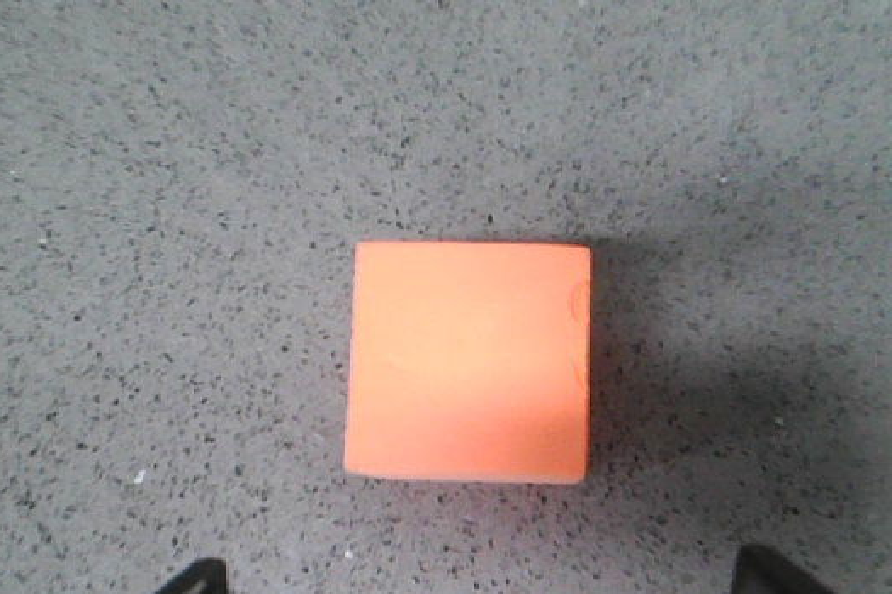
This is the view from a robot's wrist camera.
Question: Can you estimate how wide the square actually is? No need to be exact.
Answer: 6 centimeters

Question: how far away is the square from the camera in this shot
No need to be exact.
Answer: 21 centimeters

